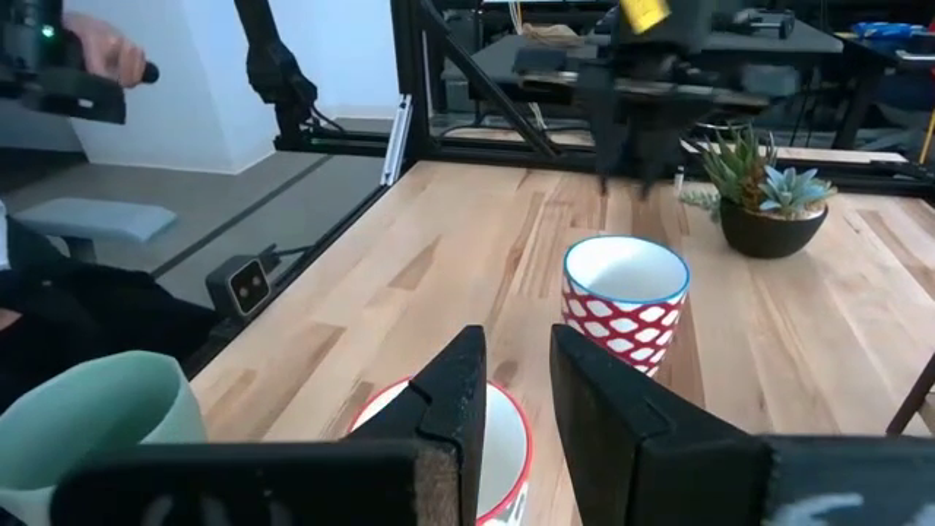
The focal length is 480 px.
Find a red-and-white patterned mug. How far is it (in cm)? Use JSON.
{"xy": [628, 276], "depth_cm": 35.0}
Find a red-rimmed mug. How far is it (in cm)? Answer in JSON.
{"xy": [507, 433], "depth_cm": 21.8}
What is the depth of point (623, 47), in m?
0.31
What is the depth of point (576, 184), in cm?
70.3
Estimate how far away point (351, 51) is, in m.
2.93
